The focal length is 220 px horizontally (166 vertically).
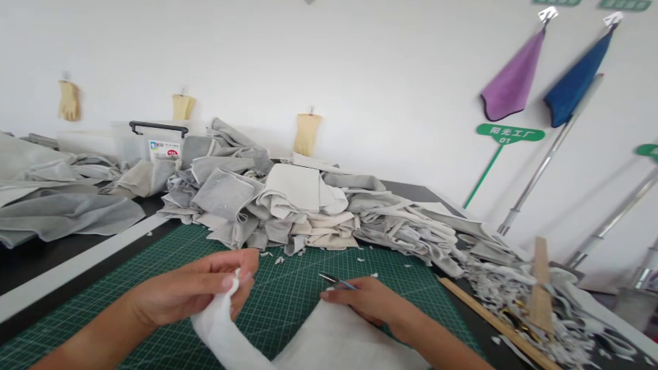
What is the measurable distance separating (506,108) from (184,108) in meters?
1.704

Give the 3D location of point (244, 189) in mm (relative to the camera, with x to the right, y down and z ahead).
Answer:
(-206, 12, 511)

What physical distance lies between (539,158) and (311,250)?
1.501 m

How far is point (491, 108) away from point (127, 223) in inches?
62.35

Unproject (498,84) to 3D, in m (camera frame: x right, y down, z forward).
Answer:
(0.782, -0.632, 1.109)

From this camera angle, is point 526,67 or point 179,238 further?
point 526,67

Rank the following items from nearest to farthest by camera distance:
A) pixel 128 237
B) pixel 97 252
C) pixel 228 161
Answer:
pixel 97 252 < pixel 128 237 < pixel 228 161

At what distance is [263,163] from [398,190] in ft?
2.884

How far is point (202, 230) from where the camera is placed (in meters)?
0.533

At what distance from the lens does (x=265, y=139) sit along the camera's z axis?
129.6cm

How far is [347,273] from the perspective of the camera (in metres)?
0.490

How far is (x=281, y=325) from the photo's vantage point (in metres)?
0.346

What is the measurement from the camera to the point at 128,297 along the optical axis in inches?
8.73

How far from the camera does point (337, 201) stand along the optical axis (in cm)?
62.2

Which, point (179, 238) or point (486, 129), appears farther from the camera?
point (486, 129)

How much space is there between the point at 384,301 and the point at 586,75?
5.057 feet

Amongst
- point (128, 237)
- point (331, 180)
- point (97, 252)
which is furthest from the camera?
point (331, 180)

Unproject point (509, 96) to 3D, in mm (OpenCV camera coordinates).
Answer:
(832, -557, 1122)

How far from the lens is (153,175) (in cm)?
63.3

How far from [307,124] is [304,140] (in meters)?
0.119

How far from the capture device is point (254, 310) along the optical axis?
359mm

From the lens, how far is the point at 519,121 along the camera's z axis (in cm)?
121.5

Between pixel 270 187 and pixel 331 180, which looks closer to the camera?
pixel 270 187
